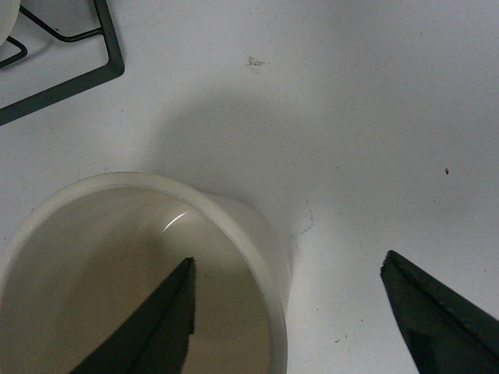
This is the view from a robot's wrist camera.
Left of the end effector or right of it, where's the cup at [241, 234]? left
